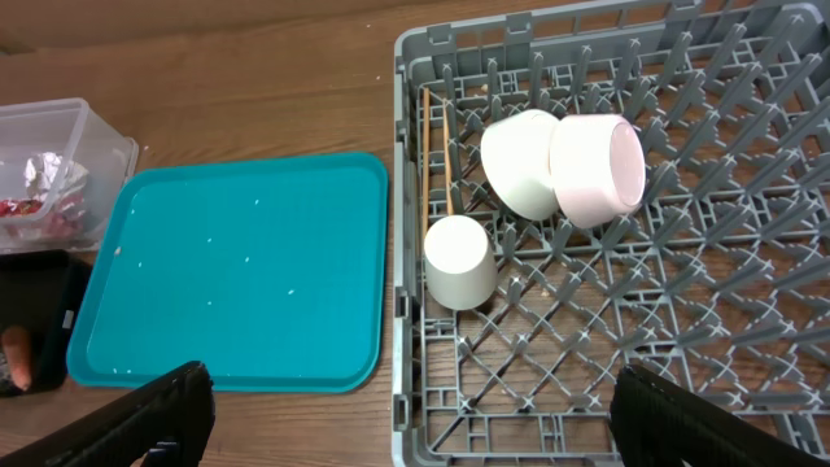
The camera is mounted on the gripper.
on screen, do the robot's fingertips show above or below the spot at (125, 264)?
Below

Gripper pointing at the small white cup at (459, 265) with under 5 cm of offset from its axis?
No

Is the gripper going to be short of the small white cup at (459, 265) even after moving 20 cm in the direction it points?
Yes

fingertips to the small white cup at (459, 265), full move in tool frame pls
Right by 4.0 cm / down by 10.6 cm / forward by 24.7 cm

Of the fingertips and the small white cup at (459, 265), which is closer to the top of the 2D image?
The small white cup at (459, 265)

